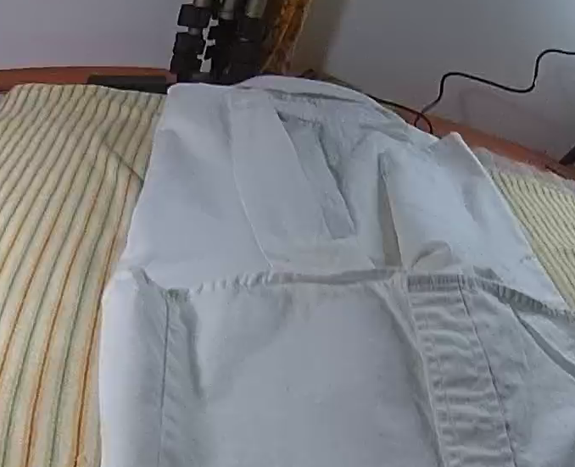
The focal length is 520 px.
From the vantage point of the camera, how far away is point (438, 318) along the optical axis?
0.201 metres

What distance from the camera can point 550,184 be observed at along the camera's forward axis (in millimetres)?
483

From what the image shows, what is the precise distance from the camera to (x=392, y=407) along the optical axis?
0.574 ft

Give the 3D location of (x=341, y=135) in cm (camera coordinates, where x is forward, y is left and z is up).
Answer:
(39.7, -4.0, 7.7)

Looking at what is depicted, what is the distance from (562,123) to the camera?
558 millimetres

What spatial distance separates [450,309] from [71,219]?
196 millimetres

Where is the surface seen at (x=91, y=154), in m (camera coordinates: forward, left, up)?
(0.321, 0.126, 0.056)

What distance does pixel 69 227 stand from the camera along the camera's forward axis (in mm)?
258

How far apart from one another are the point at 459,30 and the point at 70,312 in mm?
463

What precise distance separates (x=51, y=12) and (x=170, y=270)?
380mm

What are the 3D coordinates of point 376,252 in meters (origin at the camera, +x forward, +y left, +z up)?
(0.282, -0.048, -0.010)

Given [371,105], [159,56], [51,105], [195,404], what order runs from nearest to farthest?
[195,404], [51,105], [371,105], [159,56]

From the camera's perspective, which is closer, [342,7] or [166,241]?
[166,241]

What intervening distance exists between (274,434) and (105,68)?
1.445 feet

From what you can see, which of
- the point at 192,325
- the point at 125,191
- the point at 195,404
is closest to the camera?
the point at 195,404

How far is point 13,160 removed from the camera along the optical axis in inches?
12.05

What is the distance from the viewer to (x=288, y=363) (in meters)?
0.189

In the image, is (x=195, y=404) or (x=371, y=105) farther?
(x=371, y=105)

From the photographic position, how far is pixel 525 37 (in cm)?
49.8

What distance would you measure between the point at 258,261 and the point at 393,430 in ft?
0.339

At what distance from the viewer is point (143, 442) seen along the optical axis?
0.494 feet

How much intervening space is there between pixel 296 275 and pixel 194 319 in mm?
52

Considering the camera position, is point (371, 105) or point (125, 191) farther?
point (371, 105)
